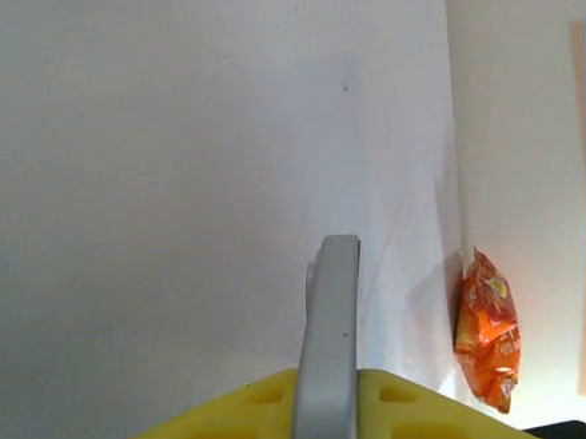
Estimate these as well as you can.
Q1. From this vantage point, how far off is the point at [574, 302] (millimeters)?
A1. That's 558 mm.

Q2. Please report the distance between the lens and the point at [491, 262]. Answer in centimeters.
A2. The depth is 58.4 cm.

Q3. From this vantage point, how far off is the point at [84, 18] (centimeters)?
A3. The camera is 13.6 cm from the point at [84, 18].

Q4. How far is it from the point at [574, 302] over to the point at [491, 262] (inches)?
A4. ~3.8 in

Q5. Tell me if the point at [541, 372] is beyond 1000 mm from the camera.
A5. no

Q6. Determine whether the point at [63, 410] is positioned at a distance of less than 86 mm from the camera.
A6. no

